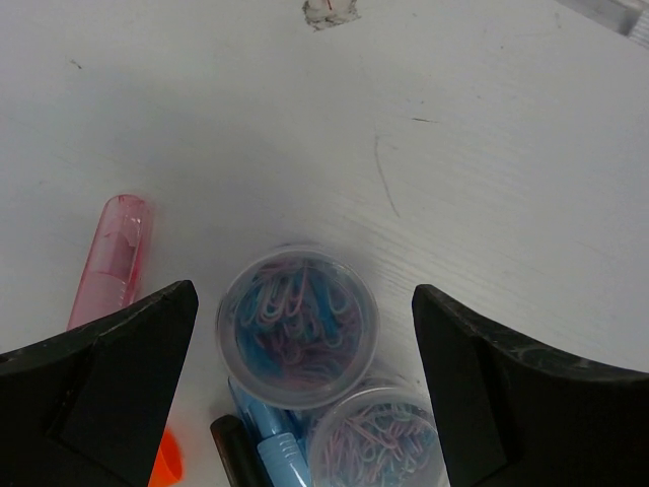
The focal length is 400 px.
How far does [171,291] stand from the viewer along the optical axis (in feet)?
0.429

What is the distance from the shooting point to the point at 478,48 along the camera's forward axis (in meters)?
0.195

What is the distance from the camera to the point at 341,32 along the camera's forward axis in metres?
0.191

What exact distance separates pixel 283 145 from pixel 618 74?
0.173 meters

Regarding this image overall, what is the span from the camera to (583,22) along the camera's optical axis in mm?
197

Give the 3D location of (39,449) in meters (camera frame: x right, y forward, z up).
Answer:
(-0.049, 0.069, -0.036)

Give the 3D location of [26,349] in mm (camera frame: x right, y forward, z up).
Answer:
(-62, 84, -22)

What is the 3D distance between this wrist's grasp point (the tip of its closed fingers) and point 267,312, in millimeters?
15

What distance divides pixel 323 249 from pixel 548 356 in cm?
12.5

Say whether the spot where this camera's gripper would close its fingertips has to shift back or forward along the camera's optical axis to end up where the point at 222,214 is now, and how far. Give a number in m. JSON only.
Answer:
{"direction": "forward", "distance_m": 0.042}

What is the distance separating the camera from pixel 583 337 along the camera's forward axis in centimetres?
20.4

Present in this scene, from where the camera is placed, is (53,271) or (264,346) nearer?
(264,346)

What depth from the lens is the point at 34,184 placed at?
0.186 meters

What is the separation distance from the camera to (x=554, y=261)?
0.660 ft

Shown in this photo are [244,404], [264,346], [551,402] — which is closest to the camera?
[551,402]

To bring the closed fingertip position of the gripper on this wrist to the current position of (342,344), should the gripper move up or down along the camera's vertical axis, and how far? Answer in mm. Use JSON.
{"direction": "down", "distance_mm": 19}

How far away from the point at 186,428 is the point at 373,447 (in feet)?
0.309

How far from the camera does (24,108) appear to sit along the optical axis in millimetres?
184

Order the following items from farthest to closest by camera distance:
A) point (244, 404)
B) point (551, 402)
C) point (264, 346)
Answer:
1. point (244, 404)
2. point (264, 346)
3. point (551, 402)

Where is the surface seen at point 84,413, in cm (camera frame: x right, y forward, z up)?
(-4.8, 8.2, -3.4)

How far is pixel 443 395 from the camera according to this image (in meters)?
0.114

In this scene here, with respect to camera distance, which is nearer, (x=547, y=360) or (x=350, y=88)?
(x=547, y=360)

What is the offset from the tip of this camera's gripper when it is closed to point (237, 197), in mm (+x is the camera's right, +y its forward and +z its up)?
(-33, 42, 41)

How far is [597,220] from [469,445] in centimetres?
16.3

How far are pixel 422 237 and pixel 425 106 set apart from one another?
0.065 metres

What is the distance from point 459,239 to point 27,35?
227 millimetres
